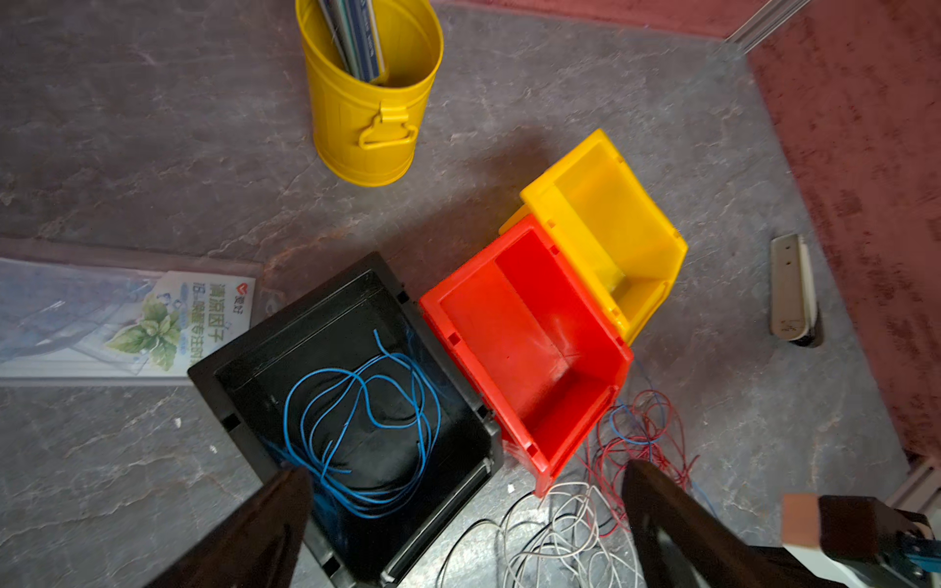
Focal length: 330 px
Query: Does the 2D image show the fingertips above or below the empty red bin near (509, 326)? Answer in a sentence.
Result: The fingertips appear below the empty red bin near (509, 326) in the 2D image.
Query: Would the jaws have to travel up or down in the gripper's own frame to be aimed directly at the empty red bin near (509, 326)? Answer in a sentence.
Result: In the gripper frame, pointing straight at the empty red bin near (509, 326) requires the gripper to move down.
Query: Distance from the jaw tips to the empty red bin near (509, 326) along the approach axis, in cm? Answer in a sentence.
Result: The remaining forward travel before the fingers are even with the empty red bin near (509, 326) is 21.3 centimeters.
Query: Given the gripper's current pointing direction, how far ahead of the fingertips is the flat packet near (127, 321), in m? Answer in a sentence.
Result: For the fingertips to be even with the flat packet near (127, 321), the arm must advance 0.131 meters.
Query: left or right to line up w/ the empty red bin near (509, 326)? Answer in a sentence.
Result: With the gripper as reference, the empty red bin near (509, 326) sits to the right.
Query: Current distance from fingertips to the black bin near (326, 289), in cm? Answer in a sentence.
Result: Measured from the fingertips, the black bin near (326, 289) is 14.8 centimeters away.
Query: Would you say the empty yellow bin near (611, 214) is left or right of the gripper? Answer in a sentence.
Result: Measured against the claw, the empty yellow bin near (611, 214) lies right.
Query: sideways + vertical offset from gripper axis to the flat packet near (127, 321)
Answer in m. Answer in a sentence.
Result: The in-plane displacement from the gripper axis to the flat packet near (127, 321) amounts to 0.233 meters to the left and 0.031 meters down.
